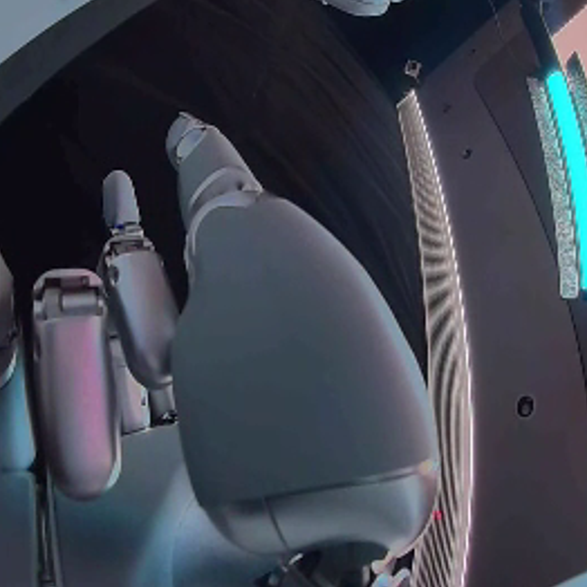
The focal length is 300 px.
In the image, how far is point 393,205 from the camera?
1731 mm

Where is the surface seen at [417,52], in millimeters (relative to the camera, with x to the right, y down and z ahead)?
(1309, -1737, 2475)

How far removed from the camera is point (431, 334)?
1.518 meters

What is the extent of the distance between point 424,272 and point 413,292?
209mm

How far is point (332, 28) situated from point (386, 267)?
74.16 inches

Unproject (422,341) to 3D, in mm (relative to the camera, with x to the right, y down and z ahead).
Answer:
(663, 202, 1523)

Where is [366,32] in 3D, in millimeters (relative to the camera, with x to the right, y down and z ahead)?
(793, -1846, 2379)

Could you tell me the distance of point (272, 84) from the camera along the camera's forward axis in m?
1.176

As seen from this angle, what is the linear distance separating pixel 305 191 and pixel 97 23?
34.63 inches

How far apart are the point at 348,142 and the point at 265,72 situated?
56.6cm

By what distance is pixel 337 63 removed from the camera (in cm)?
191.2

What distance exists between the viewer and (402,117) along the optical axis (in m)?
2.623

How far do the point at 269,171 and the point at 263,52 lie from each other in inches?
24.07

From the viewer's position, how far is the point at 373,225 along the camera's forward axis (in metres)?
1.438

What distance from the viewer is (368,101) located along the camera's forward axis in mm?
2092

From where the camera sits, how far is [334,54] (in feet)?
6.438

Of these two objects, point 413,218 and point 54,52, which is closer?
point 54,52

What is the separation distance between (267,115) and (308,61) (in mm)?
724

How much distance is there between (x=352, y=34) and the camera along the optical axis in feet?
7.825

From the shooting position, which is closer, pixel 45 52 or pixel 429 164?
pixel 45 52
